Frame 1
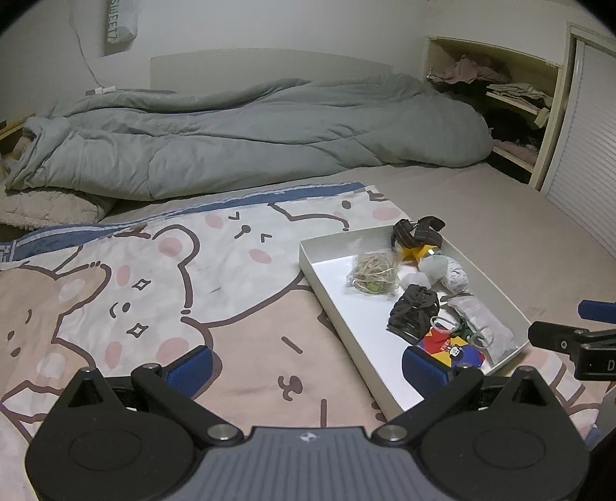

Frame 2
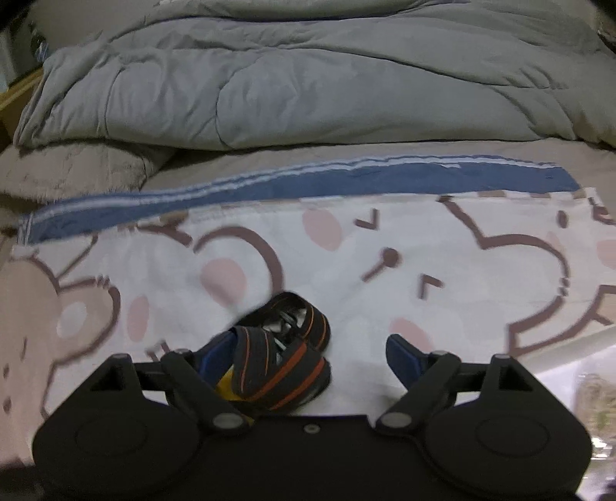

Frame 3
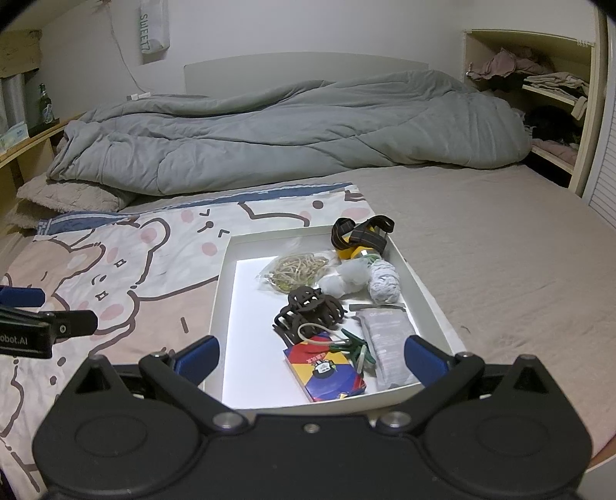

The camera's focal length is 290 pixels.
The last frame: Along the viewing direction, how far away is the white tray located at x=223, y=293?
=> 41.0 cm
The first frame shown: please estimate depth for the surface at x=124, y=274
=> 44.3 cm
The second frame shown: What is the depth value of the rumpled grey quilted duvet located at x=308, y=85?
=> 36.2 cm
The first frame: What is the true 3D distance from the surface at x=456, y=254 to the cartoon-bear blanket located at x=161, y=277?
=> 52.2 cm
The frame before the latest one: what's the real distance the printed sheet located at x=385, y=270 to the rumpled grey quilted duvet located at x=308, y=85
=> 30.4 cm
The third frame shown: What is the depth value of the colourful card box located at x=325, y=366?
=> 31.2 cm
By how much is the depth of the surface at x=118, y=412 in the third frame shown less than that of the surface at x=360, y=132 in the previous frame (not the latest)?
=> 33.7 cm
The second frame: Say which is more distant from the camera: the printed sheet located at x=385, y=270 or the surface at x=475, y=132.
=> the surface at x=475, y=132
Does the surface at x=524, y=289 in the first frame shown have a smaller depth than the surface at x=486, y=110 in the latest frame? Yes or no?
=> yes
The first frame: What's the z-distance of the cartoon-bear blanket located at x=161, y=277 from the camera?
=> 44.7 cm
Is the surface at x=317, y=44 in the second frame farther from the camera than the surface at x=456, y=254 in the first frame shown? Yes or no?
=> no
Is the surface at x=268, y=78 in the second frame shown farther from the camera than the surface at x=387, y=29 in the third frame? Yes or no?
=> no
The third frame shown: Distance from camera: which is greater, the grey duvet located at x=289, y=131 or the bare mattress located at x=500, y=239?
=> the grey duvet
